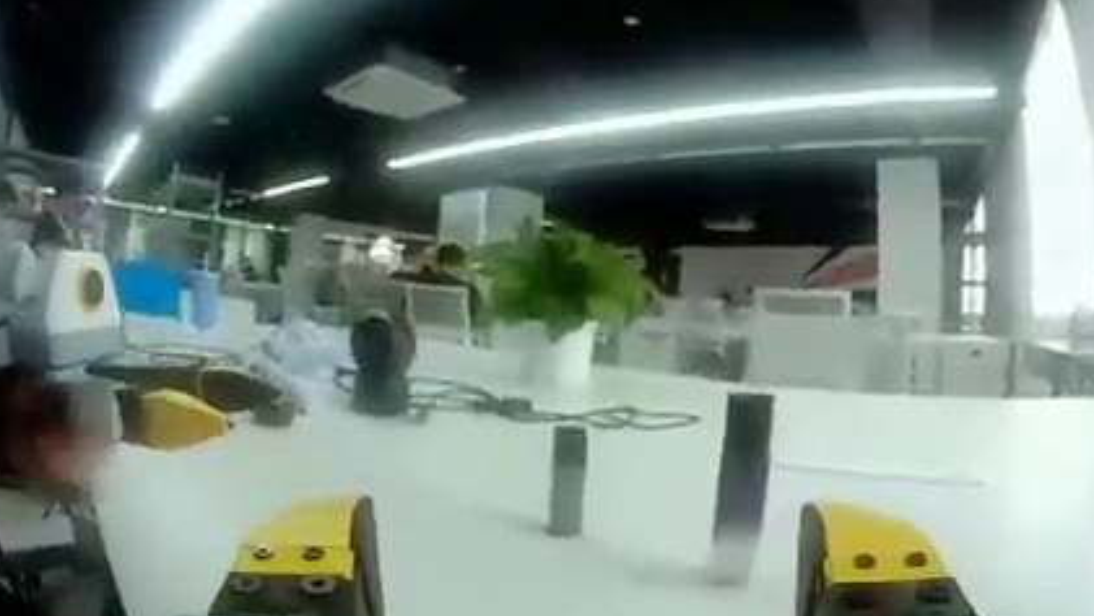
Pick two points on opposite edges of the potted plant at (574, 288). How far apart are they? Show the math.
Real span ≈ 24.6 cm
Edge pixels: (519, 323), (630, 254)
Apparent span = sqrt((630 - 519)^2 + (323 - 254)^2) = 131 px
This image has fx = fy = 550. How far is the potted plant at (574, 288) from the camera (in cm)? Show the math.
Depth = focal length * real span / apparent span = 550 * 24.6 / 131 = 103.3 cm
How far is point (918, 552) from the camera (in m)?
0.076
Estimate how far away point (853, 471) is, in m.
0.528
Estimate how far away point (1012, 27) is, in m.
2.624
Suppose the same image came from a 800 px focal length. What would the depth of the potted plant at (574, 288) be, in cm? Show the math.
Depth = focal length * real span / apparent span = 800 * 24.6 / 131 = 150.2 cm
